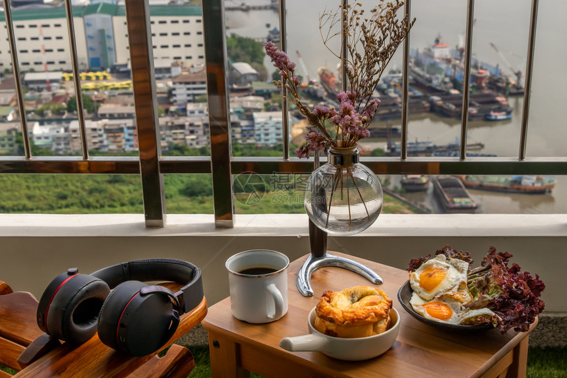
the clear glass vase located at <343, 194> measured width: 124 millimetres.
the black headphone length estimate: 209 millimetres.
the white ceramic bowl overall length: 149 millimetres.
